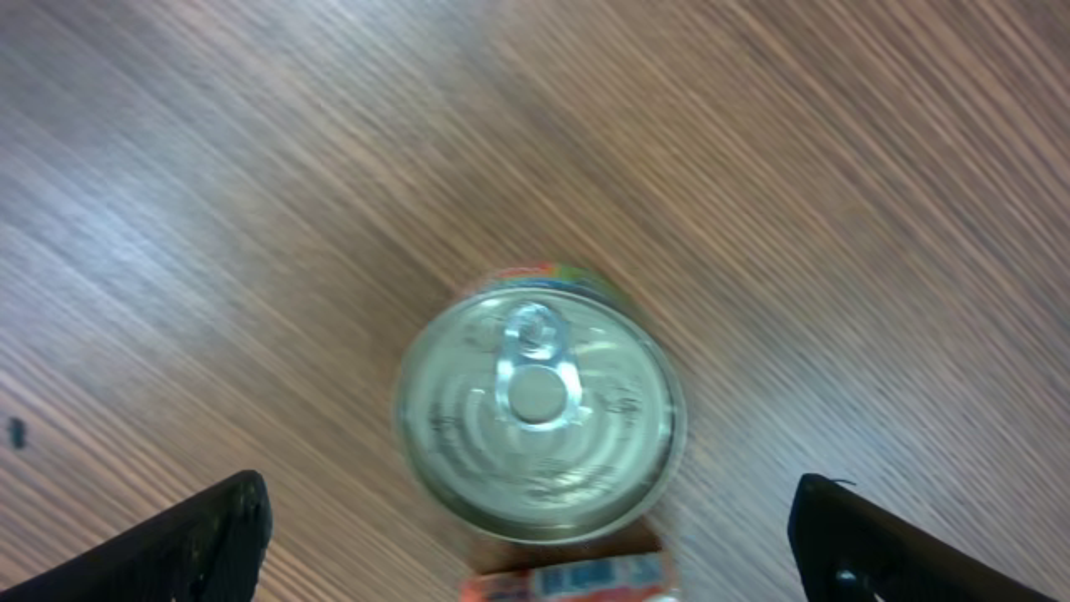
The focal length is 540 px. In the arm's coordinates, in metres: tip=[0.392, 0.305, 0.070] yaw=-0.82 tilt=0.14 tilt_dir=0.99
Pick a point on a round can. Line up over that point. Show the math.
Round can: pixel (540, 412)
Spot straight below the gripper: (536, 378)
Offset right in the picture: about 0.001 m
Offset up in the picture: about -0.009 m
Picture right, in the arm's axes = (cos(yaw), sin(yaw)) = (cos(-0.82), sin(-0.82)) = (0.682, -0.731)
Picture up, in the arm's axes = (-sin(yaw), cos(yaw)) = (0.731, 0.682)
Move = offset right * picture right + offset up * picture up = 0.001 * (0.682, -0.731) + (-0.009) * (0.731, 0.682) = (-0.006, -0.007) m
New position = tip + move = (0.392, 0.305) + (-0.006, -0.007) = (0.386, 0.298) m
Distance to move = sqrt((-0.006)^2 + (-0.007)^2) = 0.009 m
Lined up to begin with (within 0.02 m)? 0.009 < 0.02, so yes
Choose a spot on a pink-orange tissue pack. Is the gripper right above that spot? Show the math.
Pink-orange tissue pack: pixel (622, 577)
Spot straight below the gripper: (536, 378)
Offset right in the picture: about 0.029 m
Offset up in the picture: about -0.078 m
Picture right, in the arm's axes = (cos(yaw), sin(yaw)) = (cos(-0.82), sin(-0.82)) = (0.682, -0.731)
Picture up, in the arm's axes = (-sin(yaw), cos(yaw)) = (0.731, 0.682)
Move = offset right * picture right + offset up * picture up = 0.029 * (0.682, -0.731) + (-0.078) * (0.731, 0.682) = (-0.037, -0.074) m
New position = tip + move = (0.392, 0.305) + (-0.037, -0.074) = (0.355, 0.231) m
Distance to move = sqrt((-0.037)^2 + (-0.074)^2) = 0.083 m
Lined up (within 0.02 m)? 0.083 >= 0.02, so no
